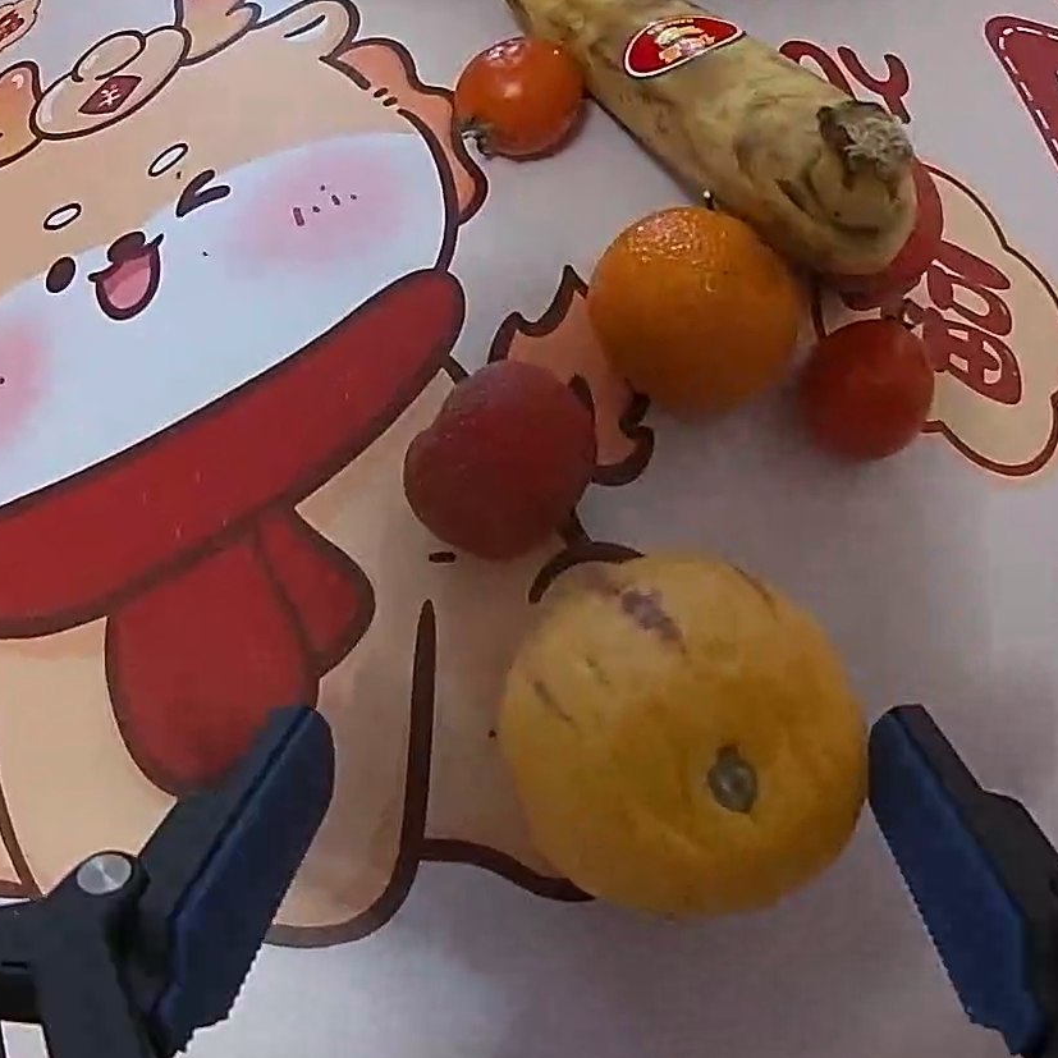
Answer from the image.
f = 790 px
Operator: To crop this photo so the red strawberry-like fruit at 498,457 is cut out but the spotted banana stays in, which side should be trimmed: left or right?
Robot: Left
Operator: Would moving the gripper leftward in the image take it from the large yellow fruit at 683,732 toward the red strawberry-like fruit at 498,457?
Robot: Yes
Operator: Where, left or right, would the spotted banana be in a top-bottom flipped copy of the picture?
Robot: Right
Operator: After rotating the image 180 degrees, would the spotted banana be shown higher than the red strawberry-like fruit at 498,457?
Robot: No
